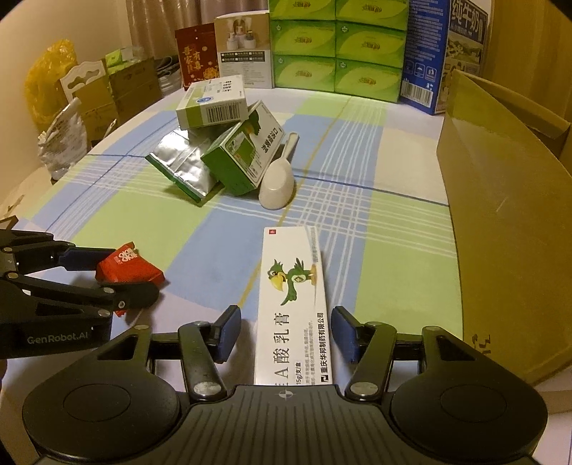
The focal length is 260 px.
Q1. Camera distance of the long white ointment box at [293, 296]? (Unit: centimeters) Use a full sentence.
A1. From the viewpoint of this photo, the long white ointment box at [293, 296] is 13.6 centimeters away.

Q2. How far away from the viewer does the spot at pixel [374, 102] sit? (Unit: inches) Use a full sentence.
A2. In this image, the depth of the spot at pixel [374, 102] is roughly 17.4 inches.

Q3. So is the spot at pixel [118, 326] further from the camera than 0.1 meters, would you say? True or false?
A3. True.

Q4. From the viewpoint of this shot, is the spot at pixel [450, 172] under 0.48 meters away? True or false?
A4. True.

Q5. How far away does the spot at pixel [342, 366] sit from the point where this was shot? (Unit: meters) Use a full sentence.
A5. Measured from the camera, the spot at pixel [342, 366] is 0.136 meters away.

